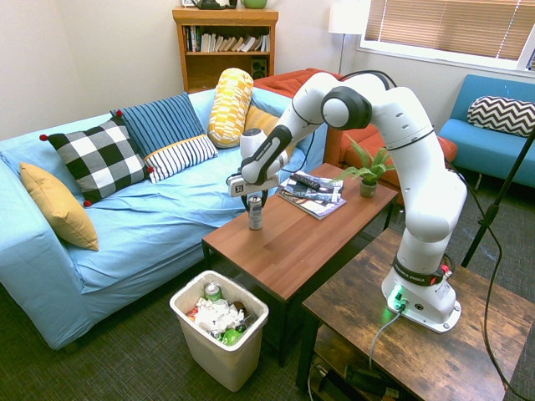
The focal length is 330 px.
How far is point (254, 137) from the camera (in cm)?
110.9
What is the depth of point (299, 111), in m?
0.91
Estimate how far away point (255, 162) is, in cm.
103.2
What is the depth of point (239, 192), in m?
1.25
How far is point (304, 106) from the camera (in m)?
0.89
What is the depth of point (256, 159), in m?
1.02
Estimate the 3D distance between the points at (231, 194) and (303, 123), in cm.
44.1
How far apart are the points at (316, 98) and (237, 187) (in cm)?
49.5
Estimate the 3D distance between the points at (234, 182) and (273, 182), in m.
0.16
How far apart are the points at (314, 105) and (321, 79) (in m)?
0.07
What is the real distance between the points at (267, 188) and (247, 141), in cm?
23.8
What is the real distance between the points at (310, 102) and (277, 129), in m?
0.12
